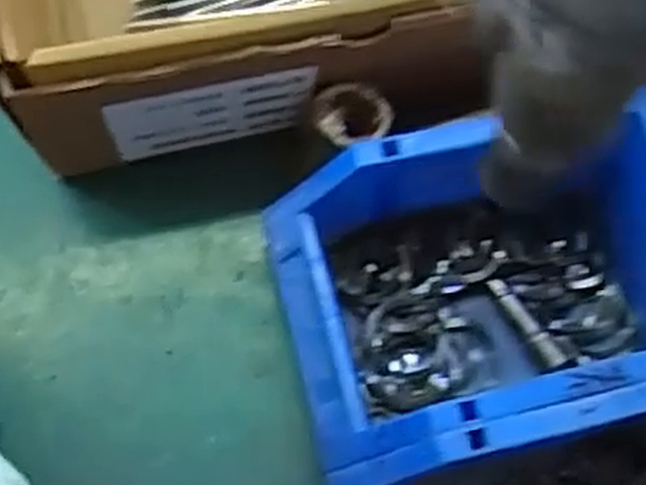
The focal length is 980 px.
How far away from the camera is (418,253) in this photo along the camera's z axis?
417 mm

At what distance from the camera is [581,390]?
32.8cm

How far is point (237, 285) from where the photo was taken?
0.412 m

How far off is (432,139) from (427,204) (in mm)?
52

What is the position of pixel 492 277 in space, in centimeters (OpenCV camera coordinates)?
(7.1, 1.5, 40.8)

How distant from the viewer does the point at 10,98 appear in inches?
13.23

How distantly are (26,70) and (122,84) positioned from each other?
0.032 meters

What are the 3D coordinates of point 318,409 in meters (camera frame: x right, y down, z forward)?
(-0.002, 0.062, 0.362)

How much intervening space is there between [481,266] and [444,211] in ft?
0.092

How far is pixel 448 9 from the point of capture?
35.2 centimetres

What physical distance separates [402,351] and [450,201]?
0.215 ft

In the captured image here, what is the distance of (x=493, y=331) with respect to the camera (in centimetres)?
40.9

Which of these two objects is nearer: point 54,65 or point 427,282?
point 54,65

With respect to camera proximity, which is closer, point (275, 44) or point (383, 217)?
point (275, 44)

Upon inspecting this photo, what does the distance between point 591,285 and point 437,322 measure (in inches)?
2.67

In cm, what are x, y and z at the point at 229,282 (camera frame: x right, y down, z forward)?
(-4.0, 1.7, 41.5)

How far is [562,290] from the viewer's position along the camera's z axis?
410mm

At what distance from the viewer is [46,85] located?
33.6 cm

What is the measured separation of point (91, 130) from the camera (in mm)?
374

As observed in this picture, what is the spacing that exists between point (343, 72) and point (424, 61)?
0.120 feet

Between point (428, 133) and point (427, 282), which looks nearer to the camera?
point (428, 133)
